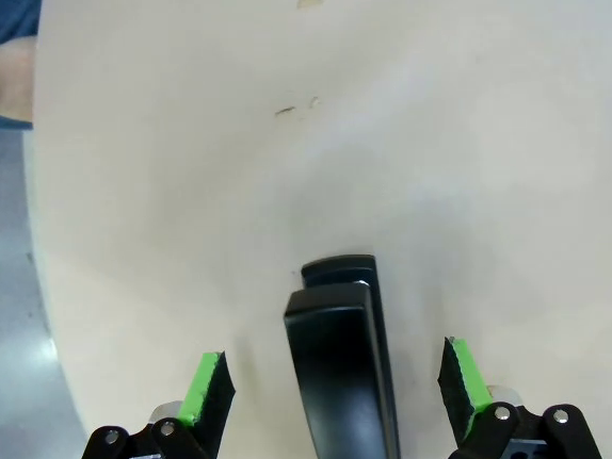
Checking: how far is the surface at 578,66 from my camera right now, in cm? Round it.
Its depth is about 14 centimetres.

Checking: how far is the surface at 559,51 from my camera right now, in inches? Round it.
6 inches from the camera.

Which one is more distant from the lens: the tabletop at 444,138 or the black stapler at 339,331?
The tabletop is further away.

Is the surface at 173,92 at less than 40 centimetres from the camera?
yes

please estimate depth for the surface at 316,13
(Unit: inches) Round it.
7 inches or so.

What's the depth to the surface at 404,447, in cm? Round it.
Around 17 centimetres.

